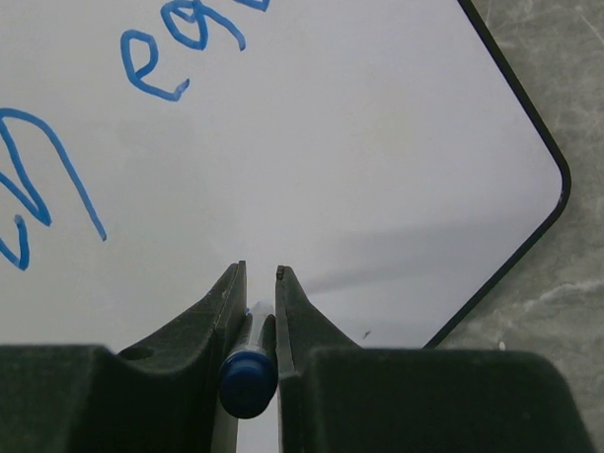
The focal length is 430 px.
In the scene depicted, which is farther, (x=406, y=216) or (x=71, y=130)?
(x=406, y=216)

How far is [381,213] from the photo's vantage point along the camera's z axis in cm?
22.3

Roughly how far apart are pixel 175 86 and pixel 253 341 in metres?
0.132

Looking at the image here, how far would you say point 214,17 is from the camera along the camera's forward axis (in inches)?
7.13

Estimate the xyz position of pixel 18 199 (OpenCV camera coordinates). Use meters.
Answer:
(-0.118, -0.011, 0.170)

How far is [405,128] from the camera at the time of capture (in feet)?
0.716

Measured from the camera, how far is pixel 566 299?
0.267 m

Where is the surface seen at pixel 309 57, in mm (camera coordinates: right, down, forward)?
(3, -78, 197)

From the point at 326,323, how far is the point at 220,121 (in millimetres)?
123

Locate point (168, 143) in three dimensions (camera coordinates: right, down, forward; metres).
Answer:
(-0.059, -0.036, 0.184)

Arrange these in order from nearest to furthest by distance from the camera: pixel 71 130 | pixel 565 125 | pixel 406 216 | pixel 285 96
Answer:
1. pixel 71 130
2. pixel 285 96
3. pixel 406 216
4. pixel 565 125

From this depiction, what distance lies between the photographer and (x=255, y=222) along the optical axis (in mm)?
203

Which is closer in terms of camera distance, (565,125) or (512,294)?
(512,294)

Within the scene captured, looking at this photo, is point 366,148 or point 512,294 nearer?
point 366,148

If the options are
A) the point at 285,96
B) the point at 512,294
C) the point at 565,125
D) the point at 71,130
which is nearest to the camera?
the point at 71,130

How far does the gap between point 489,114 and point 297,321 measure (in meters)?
0.188

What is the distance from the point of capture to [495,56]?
0.227 m

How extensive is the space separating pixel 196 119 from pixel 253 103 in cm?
2.7

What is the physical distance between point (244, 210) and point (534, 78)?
0.827 ft

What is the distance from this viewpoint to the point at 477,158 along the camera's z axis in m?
0.235

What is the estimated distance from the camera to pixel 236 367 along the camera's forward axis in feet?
0.265

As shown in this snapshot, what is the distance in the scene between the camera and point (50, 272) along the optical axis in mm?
180

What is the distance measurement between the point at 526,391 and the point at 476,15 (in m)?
0.232
